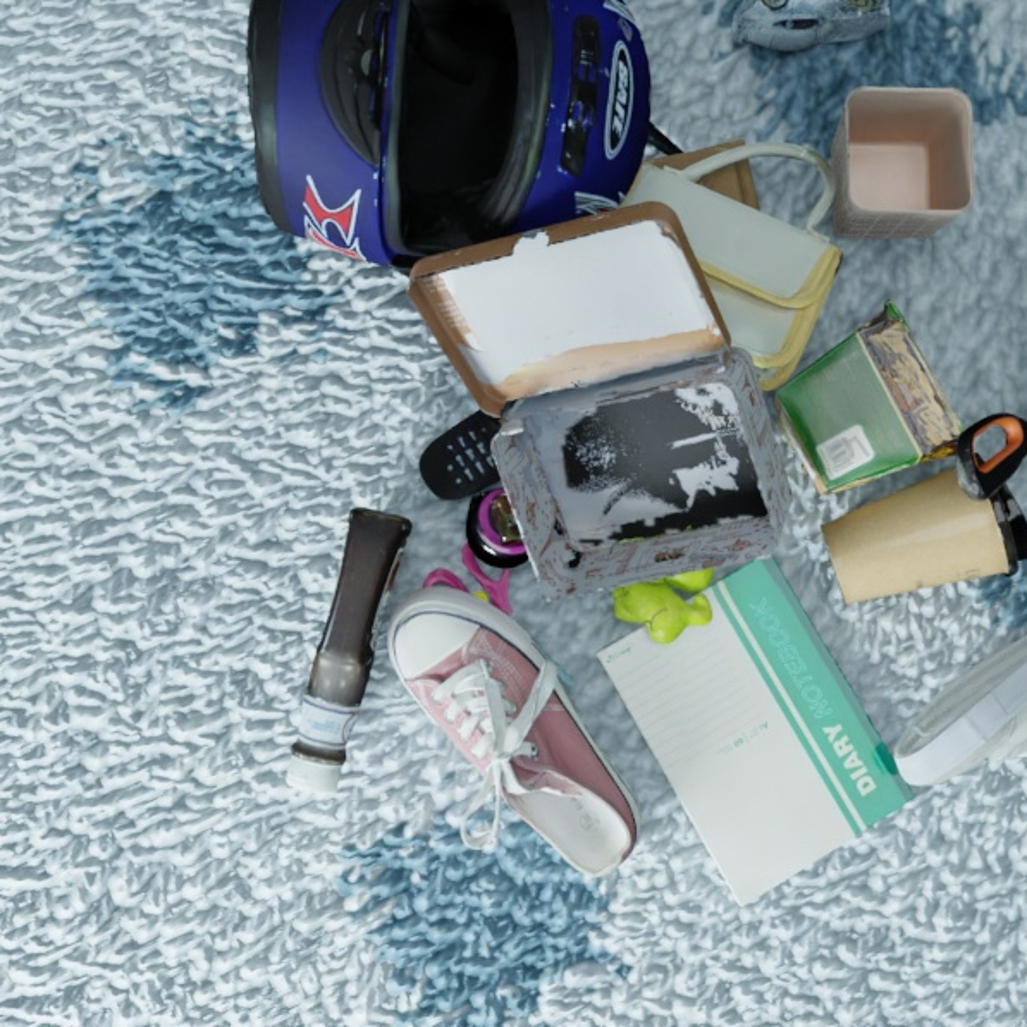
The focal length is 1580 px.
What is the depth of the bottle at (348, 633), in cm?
109.3
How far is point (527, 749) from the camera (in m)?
1.040
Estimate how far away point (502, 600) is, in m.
1.129
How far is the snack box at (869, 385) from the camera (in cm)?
112.5
